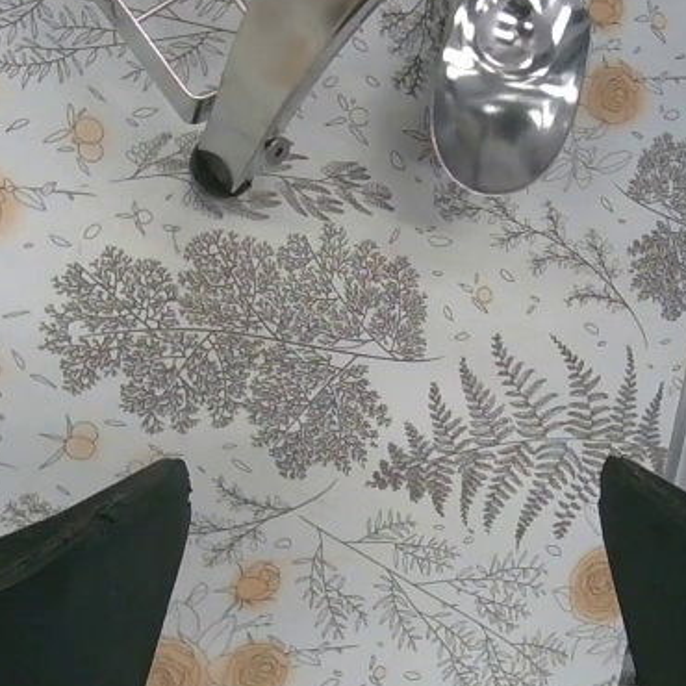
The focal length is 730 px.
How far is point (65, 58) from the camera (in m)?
0.268
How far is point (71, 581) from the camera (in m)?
0.095
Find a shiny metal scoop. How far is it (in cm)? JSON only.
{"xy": [508, 76], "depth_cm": 28.3}
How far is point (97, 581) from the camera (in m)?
0.103
